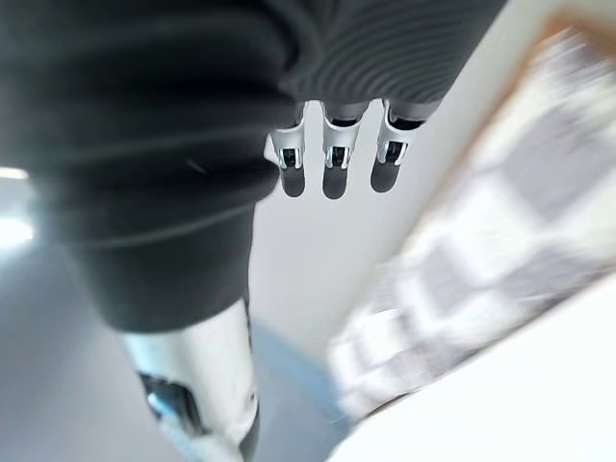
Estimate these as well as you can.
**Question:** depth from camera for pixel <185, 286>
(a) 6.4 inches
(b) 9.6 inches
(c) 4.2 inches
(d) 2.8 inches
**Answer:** (d) 2.8 inches

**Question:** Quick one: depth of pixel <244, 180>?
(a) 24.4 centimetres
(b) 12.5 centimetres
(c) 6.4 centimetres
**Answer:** (c) 6.4 centimetres

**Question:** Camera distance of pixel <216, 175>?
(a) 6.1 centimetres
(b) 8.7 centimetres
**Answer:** (a) 6.1 centimetres

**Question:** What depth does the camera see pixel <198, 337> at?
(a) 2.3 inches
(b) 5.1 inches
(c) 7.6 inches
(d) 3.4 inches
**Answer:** (d) 3.4 inches

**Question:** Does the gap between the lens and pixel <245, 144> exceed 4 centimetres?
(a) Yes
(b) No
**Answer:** (a) Yes

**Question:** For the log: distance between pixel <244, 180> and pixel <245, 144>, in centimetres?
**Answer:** 0.8 centimetres

